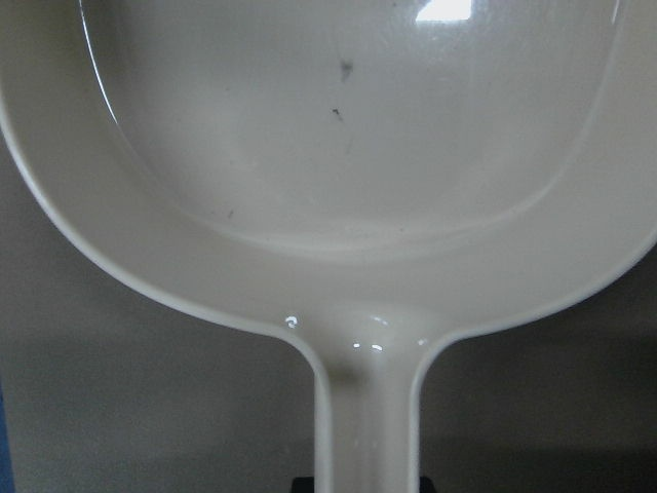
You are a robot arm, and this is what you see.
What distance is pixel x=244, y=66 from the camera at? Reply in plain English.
Around 7.2 in.
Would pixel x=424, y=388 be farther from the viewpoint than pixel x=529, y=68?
yes
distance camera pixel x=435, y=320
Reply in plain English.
It's roughly 6.2 in from the lens.
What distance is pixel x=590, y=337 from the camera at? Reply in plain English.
About 8.6 in from the camera.
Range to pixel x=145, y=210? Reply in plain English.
About 7.0 in.
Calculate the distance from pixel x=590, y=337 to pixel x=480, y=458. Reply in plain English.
Roughly 3.0 in in a straight line.
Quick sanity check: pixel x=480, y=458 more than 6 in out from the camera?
yes
